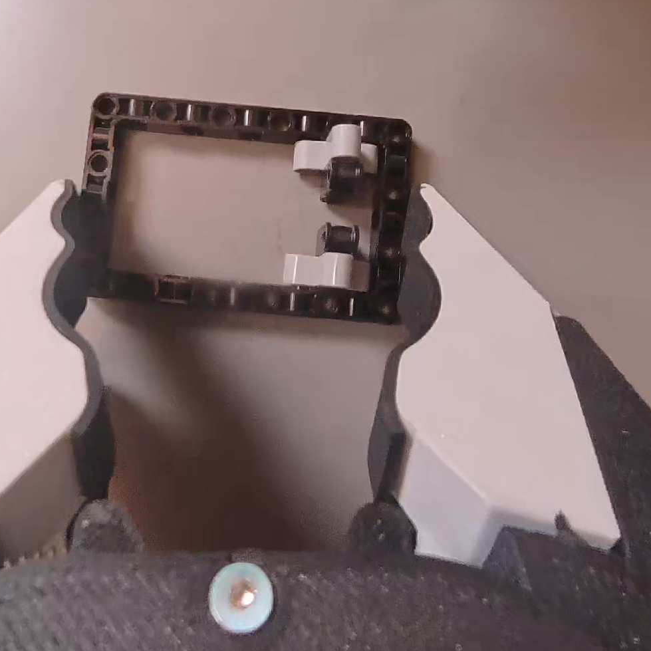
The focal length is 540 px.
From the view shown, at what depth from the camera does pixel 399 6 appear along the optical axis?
150 millimetres

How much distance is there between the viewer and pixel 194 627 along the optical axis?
52 mm

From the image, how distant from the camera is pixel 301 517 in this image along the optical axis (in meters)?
0.16

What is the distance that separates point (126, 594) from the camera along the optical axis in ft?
0.17

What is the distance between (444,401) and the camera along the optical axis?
8.1 centimetres

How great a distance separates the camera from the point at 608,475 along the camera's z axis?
0.247 ft

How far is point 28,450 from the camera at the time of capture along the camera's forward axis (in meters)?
0.07

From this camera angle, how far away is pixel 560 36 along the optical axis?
0.16 m
